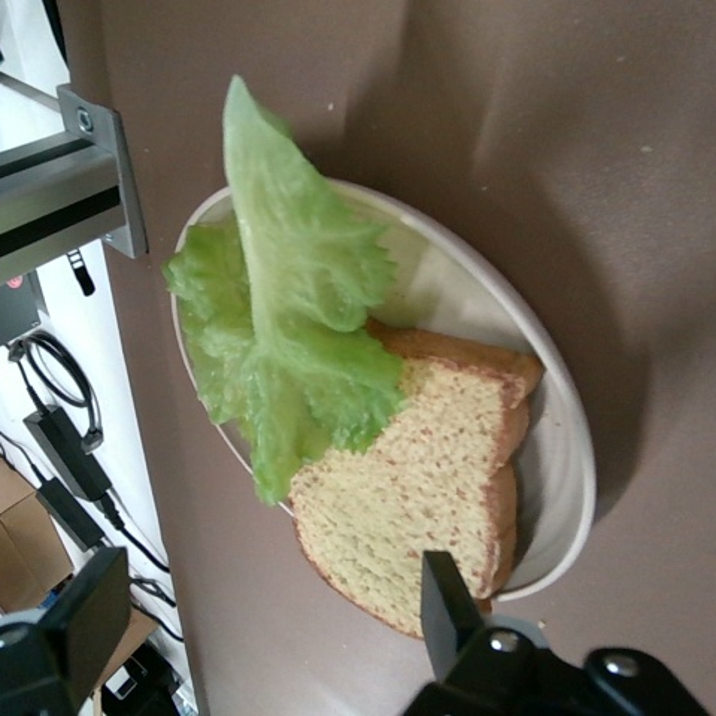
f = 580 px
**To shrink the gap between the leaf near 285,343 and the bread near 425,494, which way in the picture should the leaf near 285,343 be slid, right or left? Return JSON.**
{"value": "right"}

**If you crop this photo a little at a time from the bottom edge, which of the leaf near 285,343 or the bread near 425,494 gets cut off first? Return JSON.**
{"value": "the bread"}

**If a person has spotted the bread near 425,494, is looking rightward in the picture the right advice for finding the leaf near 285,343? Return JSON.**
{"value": "no"}

